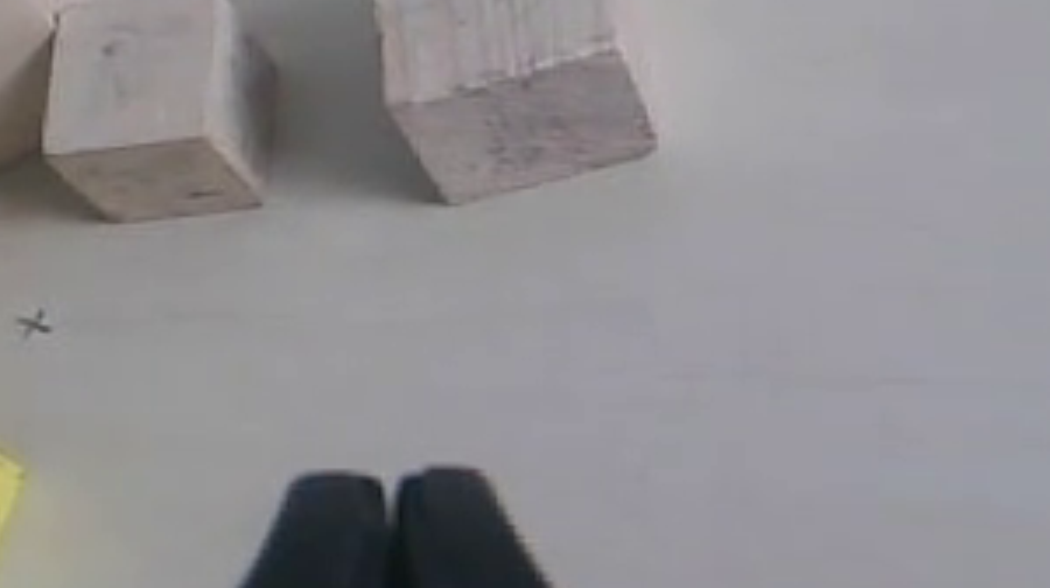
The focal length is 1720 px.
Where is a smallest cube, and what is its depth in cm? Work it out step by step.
Position in the image: (159, 99)
Edges: (50, 105), (274, 105)
Size in the image = 274 − 50 = 224 px
Actual size ≈ 5.3 cm
Depth = focal length × actual size / size in the image = 1720 × 5.3 / 224 = 40.7 cm
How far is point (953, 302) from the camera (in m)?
0.341
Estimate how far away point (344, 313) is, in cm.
38.5
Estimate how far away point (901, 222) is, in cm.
35.2
